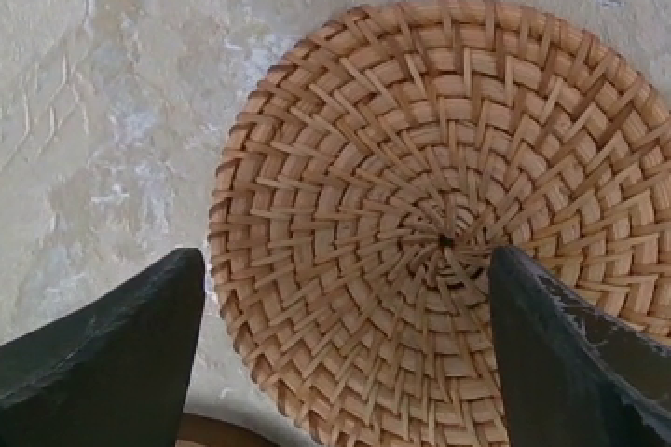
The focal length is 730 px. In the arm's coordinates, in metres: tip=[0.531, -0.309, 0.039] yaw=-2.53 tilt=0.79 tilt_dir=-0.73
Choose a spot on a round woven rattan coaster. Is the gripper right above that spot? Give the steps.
Round woven rattan coaster: at (461, 237)
Spot straight below the gripper: (354, 256)
Gap right in the image ≈ 0.022 m
Gap up in the image ≈ 0.005 m
Image right, in the arm's axes = (cos(yaw), sin(yaw)) = (cos(-2.53), sin(-2.53)) = (-0.819, -0.574)
Image up, in the arm's axes = (-sin(yaw), cos(yaw)) = (0.574, -0.819)
Move = gap right × image right + gap up × image up = 0.022 × (-0.819, -0.574) + 0.005 × (0.574, -0.819) = (-0.015, -0.017) m
New position = tip + move = (0.531, -0.309) + (-0.015, -0.017) = (0.516, -0.326) m
Distance to move = √((-0.015)² + (-0.017)²) = 0.023 m
Lined up (within 0.02 m)? 0.023 ≥ 0.02, so no
